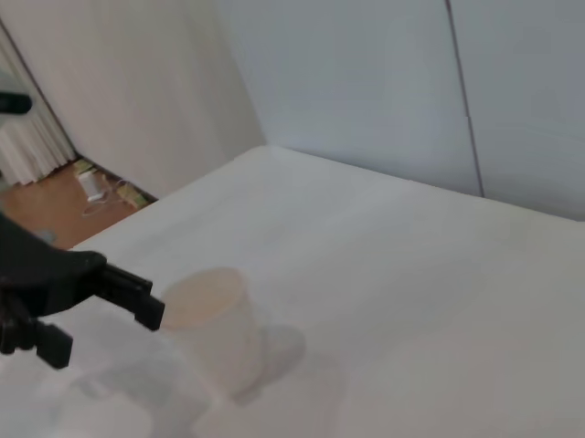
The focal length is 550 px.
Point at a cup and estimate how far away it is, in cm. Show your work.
Location: (207, 318)
Edge pixels: (196, 274), (229, 398)
Size in the image = sqrt((229 - 196)**2 + (398 - 274)**2) = 128 px
Physical size ~ 9.6 cm
Depth = focal length * physical size / size in the image = 550 * 9.6 / 128 = 41.2 cm
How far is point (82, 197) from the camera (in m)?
2.375
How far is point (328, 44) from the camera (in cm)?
61.6
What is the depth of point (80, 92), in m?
2.065
